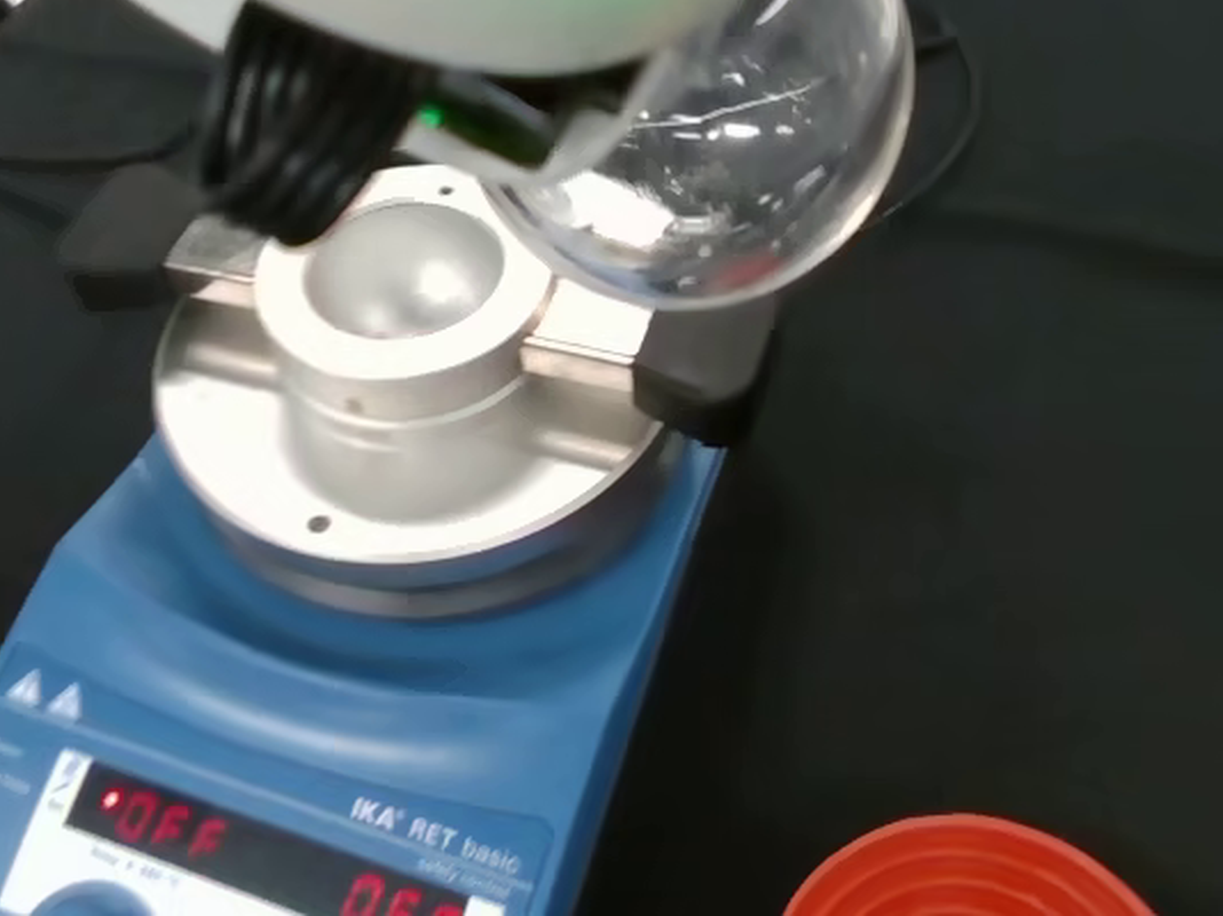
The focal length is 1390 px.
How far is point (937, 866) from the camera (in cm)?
32.8
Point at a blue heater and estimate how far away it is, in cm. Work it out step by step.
Position in the image: (328, 669)
Endpoints: (91, 509), (626, 743)
Size in the image = √((626 - 91)² + (743 - 509)²) = 584 px
Physical size ≈ 16.1 cm
Depth = focal length × physical size / size in the image = 1390 × 16.1 / 584 = 38.3 cm
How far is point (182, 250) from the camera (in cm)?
37.7
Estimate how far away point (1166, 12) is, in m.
0.60
